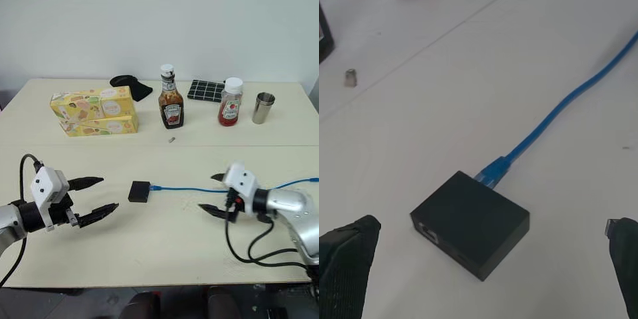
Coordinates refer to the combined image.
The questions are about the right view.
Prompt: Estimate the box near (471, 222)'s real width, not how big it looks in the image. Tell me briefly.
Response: Looks like 57 mm.

